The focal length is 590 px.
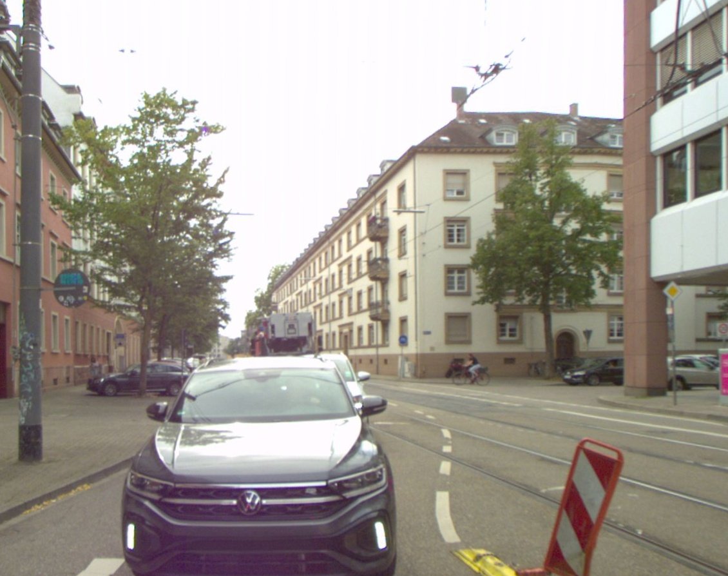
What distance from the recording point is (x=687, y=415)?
16.9 m

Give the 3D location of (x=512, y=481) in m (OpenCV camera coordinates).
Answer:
(1.78, 2.47, 7.81)

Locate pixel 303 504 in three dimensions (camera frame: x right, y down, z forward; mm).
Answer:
(-362, 1233, 3250)

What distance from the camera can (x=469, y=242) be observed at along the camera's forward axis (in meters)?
42.0

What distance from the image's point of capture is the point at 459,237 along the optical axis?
148 feet

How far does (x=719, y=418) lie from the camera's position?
16.0m

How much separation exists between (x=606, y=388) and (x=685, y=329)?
20.0m

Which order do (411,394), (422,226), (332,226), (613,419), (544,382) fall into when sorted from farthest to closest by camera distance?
(332,226) > (422,226) > (544,382) > (411,394) > (613,419)

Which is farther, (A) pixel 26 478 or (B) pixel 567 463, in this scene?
(B) pixel 567 463

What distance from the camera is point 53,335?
2445cm

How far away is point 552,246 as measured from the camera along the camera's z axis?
34156 millimetres

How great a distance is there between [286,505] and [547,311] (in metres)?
35.9

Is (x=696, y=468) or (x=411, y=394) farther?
(x=411, y=394)

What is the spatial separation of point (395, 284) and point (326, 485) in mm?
42227

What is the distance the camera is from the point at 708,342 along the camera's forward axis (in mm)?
47798

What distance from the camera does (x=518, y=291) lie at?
38.0 metres

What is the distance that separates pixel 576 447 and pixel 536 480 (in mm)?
3595

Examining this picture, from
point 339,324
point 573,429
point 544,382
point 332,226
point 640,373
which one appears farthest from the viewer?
point 332,226

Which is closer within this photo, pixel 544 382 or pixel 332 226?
pixel 544 382

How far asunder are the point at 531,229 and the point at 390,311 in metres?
14.1

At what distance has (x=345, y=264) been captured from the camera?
201 feet

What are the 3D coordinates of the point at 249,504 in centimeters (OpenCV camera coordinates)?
(-64, 119, 306)

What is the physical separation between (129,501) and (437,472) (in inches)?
224
